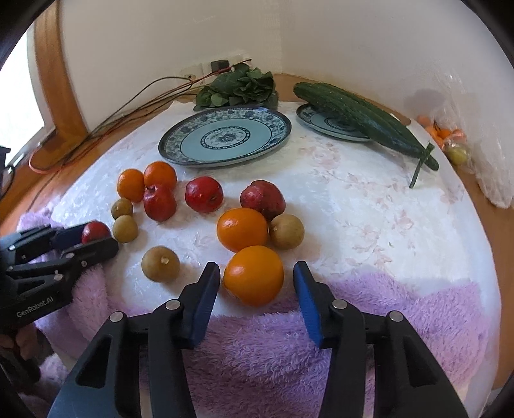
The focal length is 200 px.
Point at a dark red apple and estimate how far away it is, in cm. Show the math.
Location: (204, 192)
Endpoints: (185, 194), (223, 194)
Apparent size = 223 - 185 = 38 px
Real size ≈ 3.1 cm
Depth = focal length × real size / apparent size = 200 × 3.1 / 38 = 16.3 cm
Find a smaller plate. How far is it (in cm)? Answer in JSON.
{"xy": [332, 126], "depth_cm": 26.3}
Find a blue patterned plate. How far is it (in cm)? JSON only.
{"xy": [220, 137], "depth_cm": 25.2}
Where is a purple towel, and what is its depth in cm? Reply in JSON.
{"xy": [259, 366], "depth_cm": 8.3}
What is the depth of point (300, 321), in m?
0.10
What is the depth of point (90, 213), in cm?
18.0
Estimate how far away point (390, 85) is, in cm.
34.4
